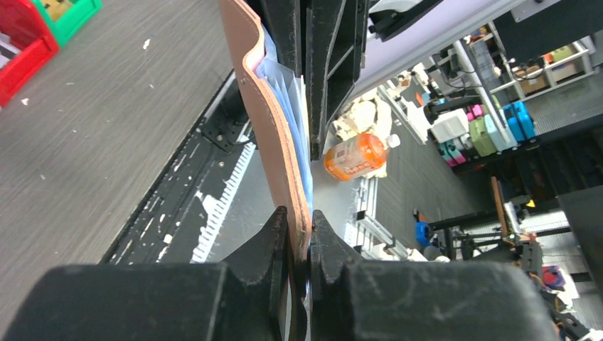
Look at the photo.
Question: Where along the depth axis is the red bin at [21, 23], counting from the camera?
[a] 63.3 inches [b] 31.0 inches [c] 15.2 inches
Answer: [c] 15.2 inches

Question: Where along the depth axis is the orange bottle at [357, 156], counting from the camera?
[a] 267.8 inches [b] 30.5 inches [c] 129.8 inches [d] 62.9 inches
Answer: [b] 30.5 inches

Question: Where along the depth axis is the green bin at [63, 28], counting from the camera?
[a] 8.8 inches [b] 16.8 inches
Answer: [b] 16.8 inches

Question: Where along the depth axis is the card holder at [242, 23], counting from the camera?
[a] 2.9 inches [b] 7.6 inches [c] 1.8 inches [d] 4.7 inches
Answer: [d] 4.7 inches

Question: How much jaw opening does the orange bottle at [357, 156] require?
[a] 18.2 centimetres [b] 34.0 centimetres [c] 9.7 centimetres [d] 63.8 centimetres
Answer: [c] 9.7 centimetres

